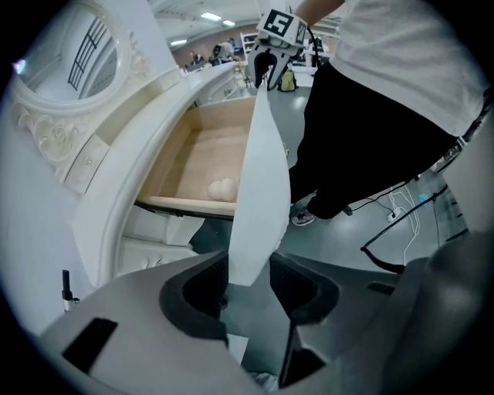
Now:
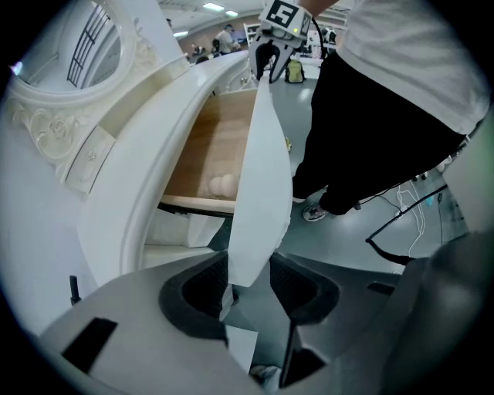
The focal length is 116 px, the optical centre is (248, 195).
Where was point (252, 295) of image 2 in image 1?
[240, 301]
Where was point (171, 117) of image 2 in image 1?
[151, 130]
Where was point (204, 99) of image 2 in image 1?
[183, 110]
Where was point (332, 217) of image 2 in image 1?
[322, 221]
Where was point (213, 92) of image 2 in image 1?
[194, 103]
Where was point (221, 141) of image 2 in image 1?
[201, 148]
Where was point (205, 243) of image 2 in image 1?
[184, 242]
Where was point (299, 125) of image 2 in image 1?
[291, 131]
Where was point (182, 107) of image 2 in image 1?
[160, 121]
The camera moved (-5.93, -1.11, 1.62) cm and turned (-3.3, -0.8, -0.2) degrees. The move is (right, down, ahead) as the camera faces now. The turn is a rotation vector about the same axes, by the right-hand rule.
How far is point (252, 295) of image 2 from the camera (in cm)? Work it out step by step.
In image 1: (240, 301)
Lens distortion: too large to triangulate
Depth by eye ≈ 63.9 cm
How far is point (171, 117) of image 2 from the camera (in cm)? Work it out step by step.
In image 1: (151, 130)
Lens distortion: too large to triangulate
Depth by eye ≈ 13.8 cm
